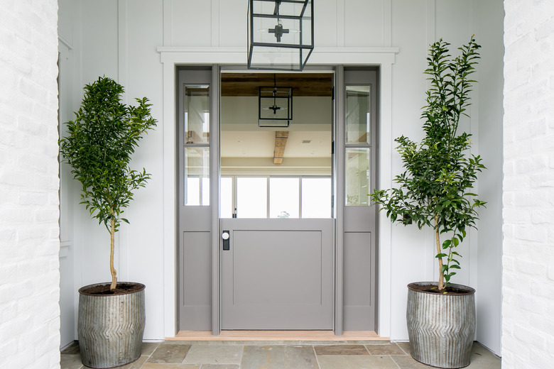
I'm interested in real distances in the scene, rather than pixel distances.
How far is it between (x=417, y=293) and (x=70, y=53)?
2.94 m

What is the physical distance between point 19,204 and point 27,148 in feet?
0.65

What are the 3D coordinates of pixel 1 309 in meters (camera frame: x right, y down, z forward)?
(-0.88, 0.40, 1.31)

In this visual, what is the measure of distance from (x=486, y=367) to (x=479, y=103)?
5.95 ft

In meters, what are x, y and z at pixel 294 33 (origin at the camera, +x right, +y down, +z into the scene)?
(0.08, -0.66, 1.79)

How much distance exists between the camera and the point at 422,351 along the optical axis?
265 cm

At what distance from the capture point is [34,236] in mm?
1467

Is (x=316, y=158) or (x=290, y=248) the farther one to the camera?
(x=316, y=158)

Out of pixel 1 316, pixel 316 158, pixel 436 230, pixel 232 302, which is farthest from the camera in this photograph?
pixel 316 158

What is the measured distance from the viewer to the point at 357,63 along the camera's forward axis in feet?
10.1

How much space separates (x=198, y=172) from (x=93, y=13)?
1.41 meters

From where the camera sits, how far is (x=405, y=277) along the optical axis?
3070 millimetres

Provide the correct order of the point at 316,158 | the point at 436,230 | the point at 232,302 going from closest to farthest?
the point at 436,230 < the point at 232,302 < the point at 316,158

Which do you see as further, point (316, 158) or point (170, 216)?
point (316, 158)

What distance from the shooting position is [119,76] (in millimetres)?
3057

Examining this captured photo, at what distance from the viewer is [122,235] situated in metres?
3.04

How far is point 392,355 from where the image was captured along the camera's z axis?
2.79 meters

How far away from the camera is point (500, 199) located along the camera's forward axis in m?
2.74

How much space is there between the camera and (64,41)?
2.88 meters

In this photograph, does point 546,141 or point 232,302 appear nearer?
point 546,141

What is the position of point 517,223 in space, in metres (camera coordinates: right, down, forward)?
(0.90, 0.15, 1.53)

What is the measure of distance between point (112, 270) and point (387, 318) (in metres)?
1.99

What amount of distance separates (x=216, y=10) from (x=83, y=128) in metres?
1.30
